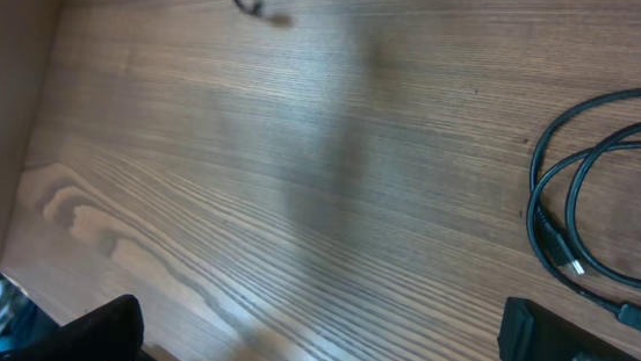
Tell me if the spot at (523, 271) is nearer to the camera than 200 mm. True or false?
false

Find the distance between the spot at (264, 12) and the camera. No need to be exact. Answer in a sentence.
The spot at (264, 12) sits about 448 mm away.

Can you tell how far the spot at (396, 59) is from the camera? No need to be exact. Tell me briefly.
About 357 mm.

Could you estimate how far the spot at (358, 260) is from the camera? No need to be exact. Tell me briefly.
Looks like 356 mm.

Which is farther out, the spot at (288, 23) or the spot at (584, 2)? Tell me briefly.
Looks like the spot at (288, 23).

